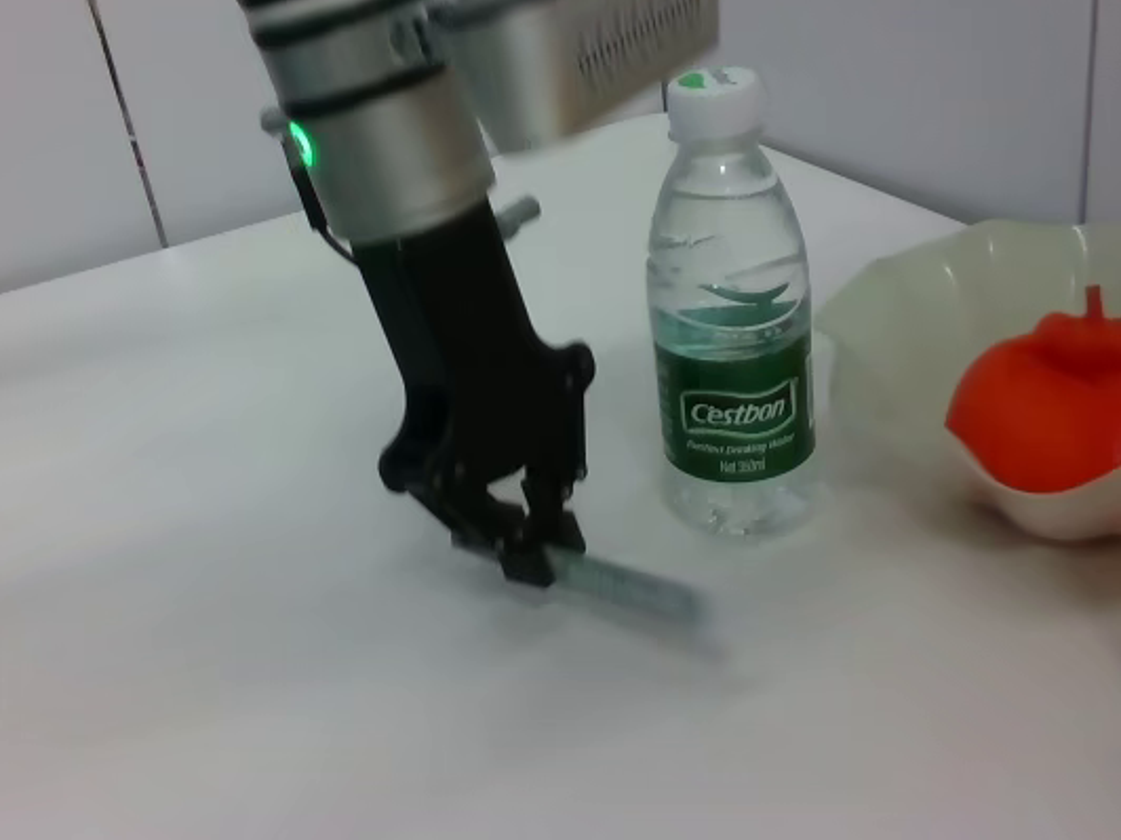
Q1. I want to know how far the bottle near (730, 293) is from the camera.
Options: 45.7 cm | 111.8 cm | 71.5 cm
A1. 45.7 cm

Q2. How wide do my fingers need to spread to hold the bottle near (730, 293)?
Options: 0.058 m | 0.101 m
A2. 0.058 m

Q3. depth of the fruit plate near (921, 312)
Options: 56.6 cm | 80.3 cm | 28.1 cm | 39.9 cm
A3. 56.6 cm

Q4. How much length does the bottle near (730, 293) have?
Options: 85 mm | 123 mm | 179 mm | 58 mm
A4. 179 mm

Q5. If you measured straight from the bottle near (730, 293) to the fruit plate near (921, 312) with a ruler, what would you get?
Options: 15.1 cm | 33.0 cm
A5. 15.1 cm

